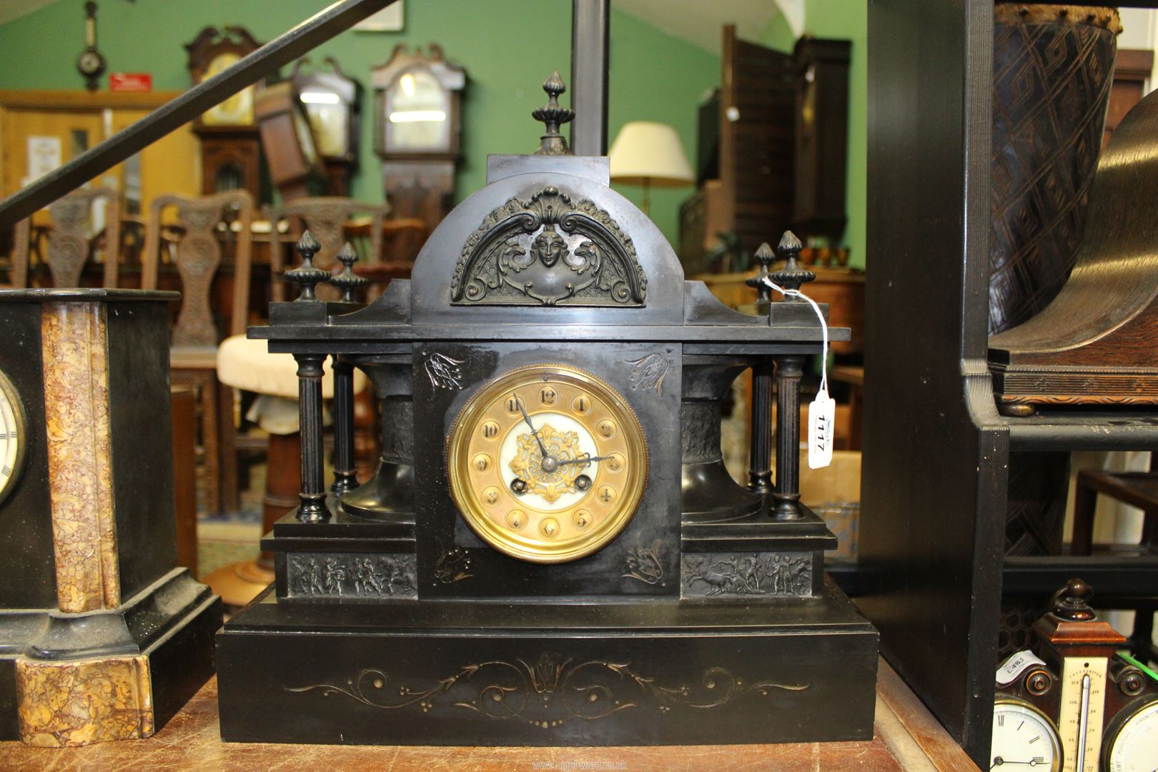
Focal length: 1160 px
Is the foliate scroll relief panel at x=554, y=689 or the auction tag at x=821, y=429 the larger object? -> the foliate scroll relief panel
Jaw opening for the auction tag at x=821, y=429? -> 1.6cm
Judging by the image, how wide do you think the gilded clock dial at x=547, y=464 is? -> 13.2cm
